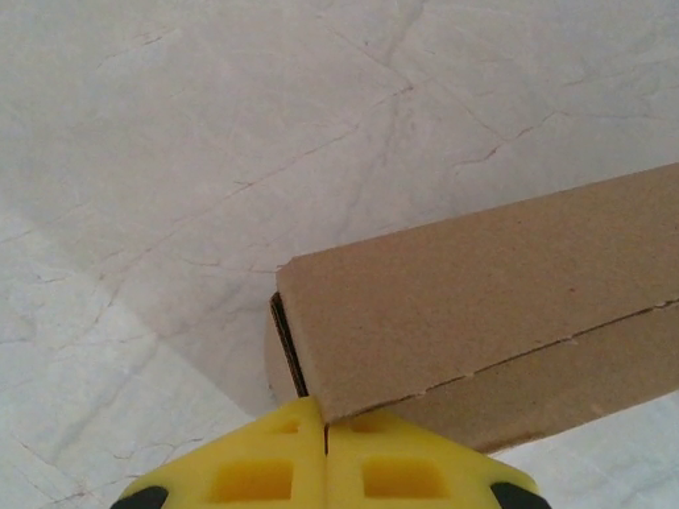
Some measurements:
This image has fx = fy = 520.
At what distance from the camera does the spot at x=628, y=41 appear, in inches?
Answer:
11.6 inches
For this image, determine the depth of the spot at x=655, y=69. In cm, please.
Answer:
29.8 centimeters
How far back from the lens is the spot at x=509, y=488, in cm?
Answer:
6.3 centimeters
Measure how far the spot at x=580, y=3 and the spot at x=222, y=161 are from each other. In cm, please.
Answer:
22.2 centimeters
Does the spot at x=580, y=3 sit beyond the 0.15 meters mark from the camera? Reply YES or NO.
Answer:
YES
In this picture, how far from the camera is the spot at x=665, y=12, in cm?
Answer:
30.3 centimeters
